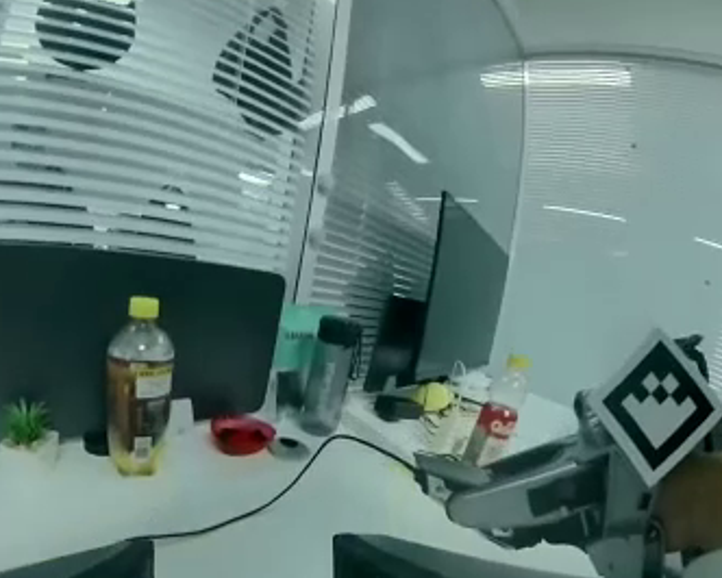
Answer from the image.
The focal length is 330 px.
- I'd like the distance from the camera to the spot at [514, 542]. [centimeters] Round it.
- It's about 19 centimeters away.
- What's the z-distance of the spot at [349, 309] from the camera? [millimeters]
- It's about 724 millimeters away.
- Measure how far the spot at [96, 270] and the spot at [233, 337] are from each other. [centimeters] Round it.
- approx 21 centimeters
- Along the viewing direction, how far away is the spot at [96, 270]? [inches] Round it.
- Estimated at 11 inches.
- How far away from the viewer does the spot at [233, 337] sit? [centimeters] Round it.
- The depth is 44 centimeters.
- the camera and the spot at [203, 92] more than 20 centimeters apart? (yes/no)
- yes
